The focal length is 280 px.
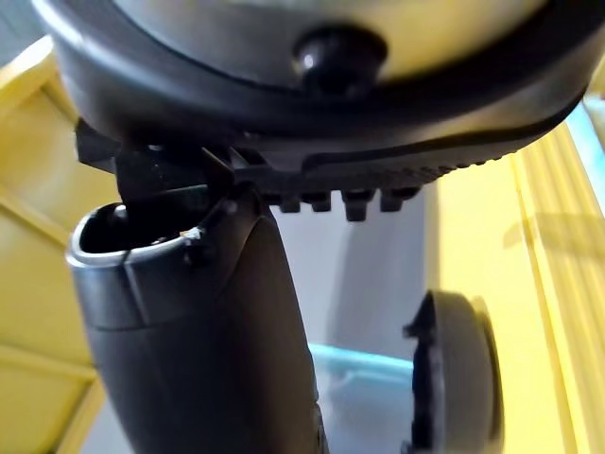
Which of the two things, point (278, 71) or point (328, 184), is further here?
point (328, 184)

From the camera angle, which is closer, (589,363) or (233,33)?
(233,33)

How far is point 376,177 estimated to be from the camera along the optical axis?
0.074m

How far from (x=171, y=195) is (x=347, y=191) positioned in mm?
47

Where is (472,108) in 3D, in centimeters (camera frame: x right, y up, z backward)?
(3.4, 2.5, -5.9)

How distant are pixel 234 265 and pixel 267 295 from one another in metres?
0.015

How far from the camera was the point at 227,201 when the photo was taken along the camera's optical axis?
0.203 feet

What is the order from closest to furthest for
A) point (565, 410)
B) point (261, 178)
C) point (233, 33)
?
point (233, 33) → point (261, 178) → point (565, 410)

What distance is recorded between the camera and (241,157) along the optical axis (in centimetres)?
6.8

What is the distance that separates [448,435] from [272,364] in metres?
0.139

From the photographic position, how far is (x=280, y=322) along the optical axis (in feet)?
0.248

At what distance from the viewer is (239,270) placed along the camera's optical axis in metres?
0.060

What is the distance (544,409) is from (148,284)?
164 mm

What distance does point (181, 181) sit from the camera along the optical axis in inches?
2.48

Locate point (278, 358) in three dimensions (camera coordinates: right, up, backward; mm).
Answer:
(-8, -33, -73)

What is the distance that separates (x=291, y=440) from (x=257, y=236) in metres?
0.059

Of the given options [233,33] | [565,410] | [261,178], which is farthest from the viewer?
[565,410]

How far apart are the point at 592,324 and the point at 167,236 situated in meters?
0.175

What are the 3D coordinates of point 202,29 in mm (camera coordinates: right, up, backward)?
(-19, 37, -53)

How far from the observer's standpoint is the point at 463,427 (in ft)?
0.489

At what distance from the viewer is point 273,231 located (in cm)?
7.8

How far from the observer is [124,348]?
0.172 feet
